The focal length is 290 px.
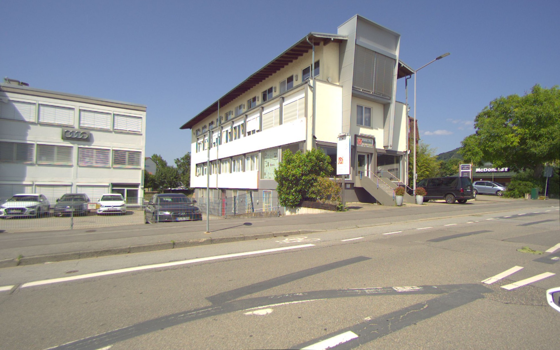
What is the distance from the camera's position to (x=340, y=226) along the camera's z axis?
35.5ft

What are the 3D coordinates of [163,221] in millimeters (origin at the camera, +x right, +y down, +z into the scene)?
(-4253, 1521, 10305)

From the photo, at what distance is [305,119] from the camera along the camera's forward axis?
64.8 ft

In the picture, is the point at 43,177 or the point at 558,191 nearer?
the point at 43,177

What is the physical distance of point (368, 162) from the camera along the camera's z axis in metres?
23.3

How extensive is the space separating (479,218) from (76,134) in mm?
28297

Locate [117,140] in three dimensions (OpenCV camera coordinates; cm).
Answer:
(-1449, -306, 2519)

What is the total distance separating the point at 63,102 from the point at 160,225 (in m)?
20.6

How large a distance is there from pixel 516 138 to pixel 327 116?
24.6 metres

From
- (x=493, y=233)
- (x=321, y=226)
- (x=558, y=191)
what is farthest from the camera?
(x=558, y=191)

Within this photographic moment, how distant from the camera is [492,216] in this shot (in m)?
13.5

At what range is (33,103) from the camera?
73.1ft

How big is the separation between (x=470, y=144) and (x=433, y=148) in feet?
33.0

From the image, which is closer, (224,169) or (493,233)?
(493,233)

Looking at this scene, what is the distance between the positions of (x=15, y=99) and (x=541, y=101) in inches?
1814

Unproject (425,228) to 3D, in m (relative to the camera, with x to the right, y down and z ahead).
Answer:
(4.86, 1.67, 9.75)

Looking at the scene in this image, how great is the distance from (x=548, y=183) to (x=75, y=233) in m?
41.1

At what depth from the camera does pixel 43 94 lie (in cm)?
2256

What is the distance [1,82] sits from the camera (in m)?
21.2

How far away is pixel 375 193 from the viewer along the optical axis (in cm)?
2015

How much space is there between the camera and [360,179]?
21346mm

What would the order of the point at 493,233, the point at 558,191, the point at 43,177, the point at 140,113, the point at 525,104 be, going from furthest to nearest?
1. the point at 558,191
2. the point at 525,104
3. the point at 140,113
4. the point at 43,177
5. the point at 493,233

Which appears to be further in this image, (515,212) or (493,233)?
(515,212)
